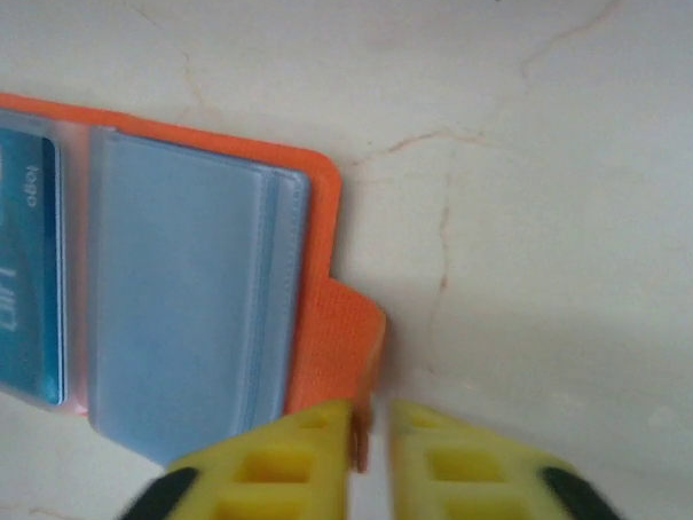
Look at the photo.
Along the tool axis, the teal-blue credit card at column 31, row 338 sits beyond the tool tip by 0.04 metres.
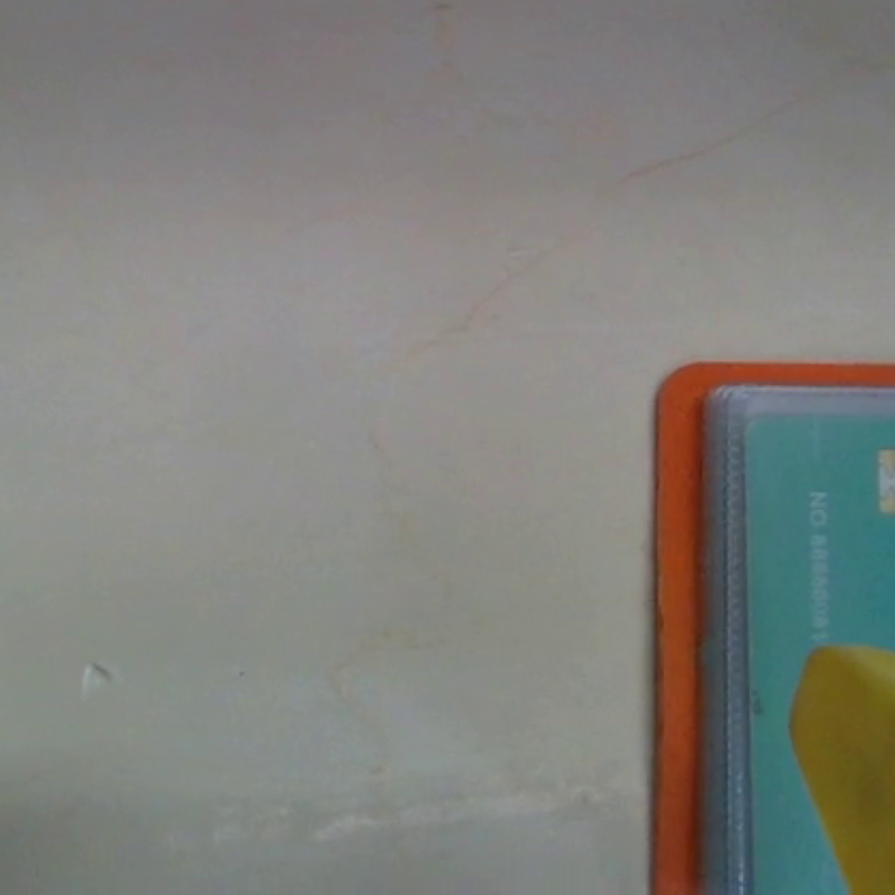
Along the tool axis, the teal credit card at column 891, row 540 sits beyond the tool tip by 0.05 metres.
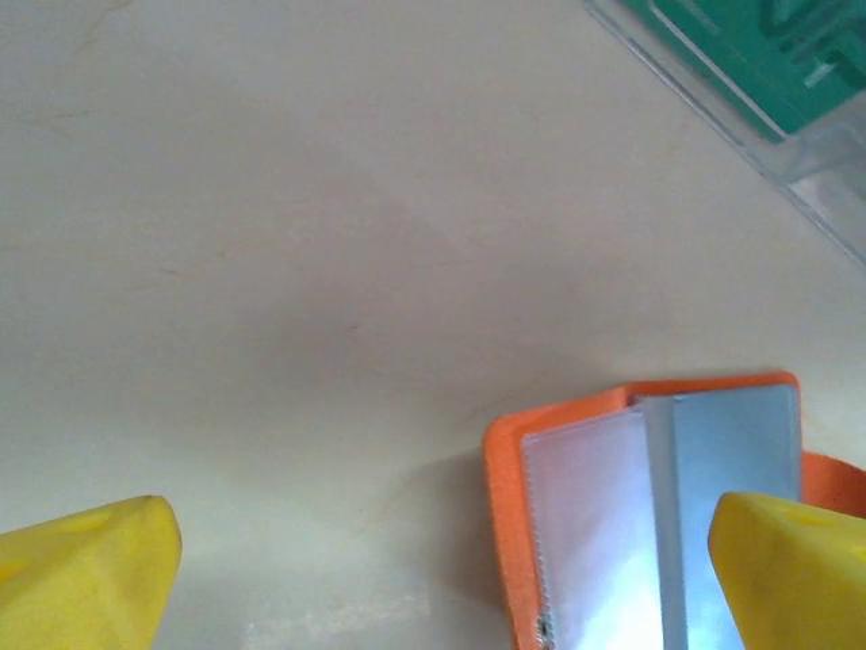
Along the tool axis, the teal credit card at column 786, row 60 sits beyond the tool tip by 0.12 metres.
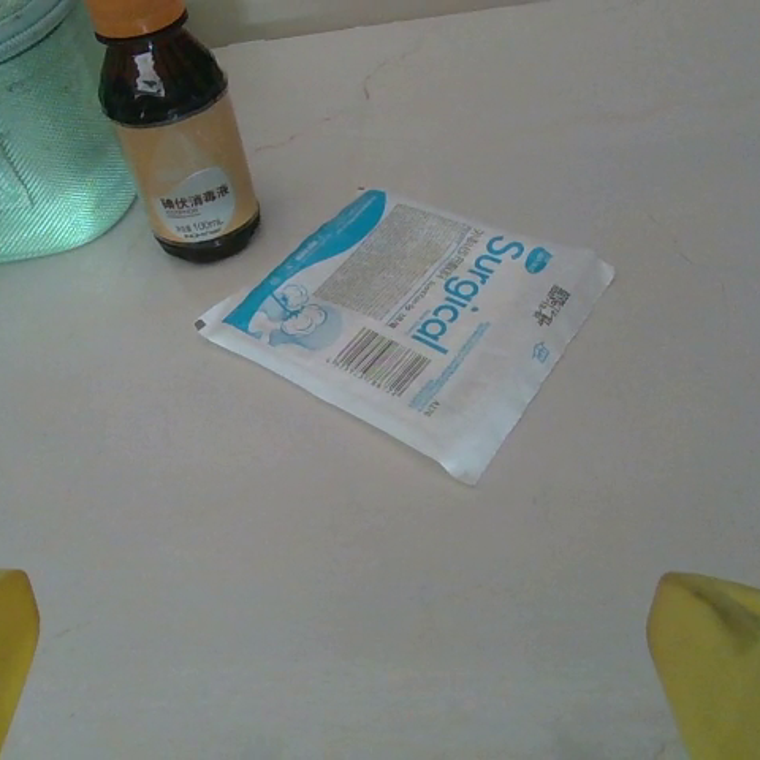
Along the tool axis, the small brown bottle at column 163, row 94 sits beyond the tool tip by 0.15 metres.
